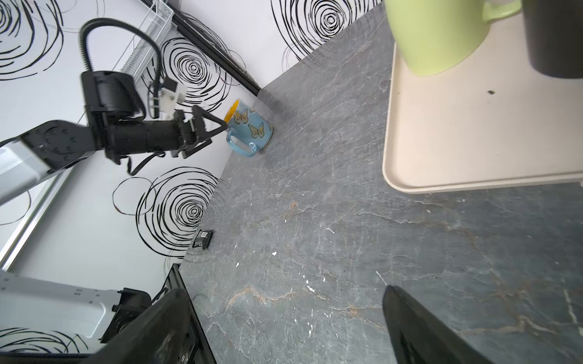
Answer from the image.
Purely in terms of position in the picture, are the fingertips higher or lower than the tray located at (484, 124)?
lower
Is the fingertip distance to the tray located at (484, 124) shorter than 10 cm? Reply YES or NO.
NO
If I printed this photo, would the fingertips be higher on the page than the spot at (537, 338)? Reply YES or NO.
YES
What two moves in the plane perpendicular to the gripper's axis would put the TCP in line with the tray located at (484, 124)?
right by 18.4 cm; up by 4.8 cm
